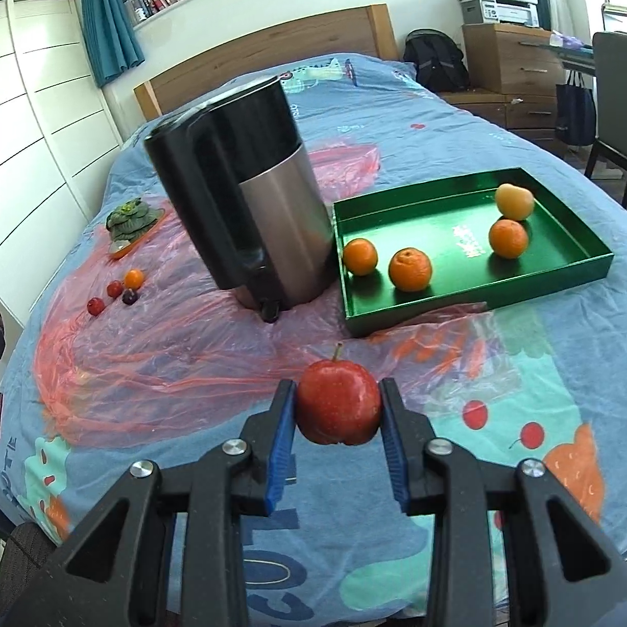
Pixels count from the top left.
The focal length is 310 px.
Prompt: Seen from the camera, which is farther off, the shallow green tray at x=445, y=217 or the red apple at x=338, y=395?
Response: the shallow green tray

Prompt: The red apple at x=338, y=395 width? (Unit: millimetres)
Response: Approximately 30 mm.

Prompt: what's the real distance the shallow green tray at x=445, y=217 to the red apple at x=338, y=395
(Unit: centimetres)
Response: approx 35.4 cm

